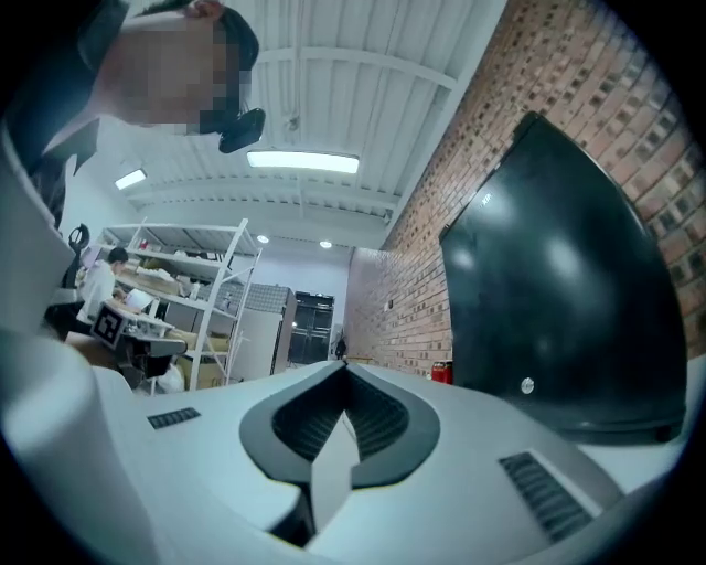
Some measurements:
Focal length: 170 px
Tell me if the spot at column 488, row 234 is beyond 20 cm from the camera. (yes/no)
yes
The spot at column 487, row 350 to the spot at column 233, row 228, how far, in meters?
It's about 2.121 m.
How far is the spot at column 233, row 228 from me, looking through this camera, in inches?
It's about 61.3 in away.
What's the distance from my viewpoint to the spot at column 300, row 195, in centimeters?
About 201.7 cm.
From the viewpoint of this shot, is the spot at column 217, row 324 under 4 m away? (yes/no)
yes
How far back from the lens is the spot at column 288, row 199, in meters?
Looks like 2.429 m.
